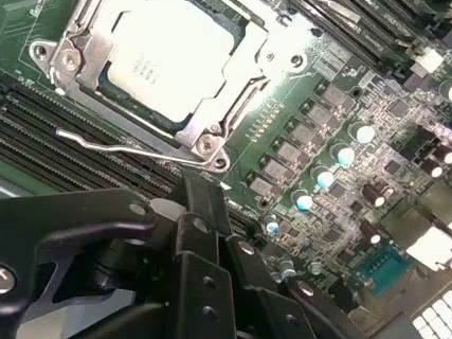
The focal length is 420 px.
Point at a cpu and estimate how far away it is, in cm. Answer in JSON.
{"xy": [167, 54], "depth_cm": 17.3}
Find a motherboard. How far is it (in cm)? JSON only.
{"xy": [339, 168], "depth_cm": 20.8}
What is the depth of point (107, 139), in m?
0.20
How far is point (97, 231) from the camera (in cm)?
9.8
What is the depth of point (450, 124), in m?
0.20
